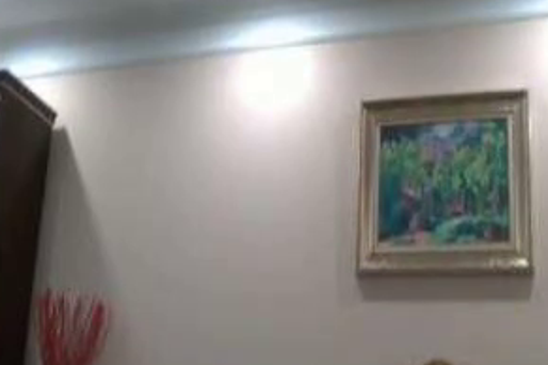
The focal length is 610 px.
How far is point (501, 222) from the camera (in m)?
2.676
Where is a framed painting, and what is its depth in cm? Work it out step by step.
Pixel: (443, 187)
Edge pixels: (360, 182), (528, 182)
Apparent size = 528 - 360 = 168 px
Real size ≈ 74.7 cm
Distance = focal length × real size / apparent size = 610 × 74.7 / 168 = 271.2 cm
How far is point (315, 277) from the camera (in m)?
2.852
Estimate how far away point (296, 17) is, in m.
3.129
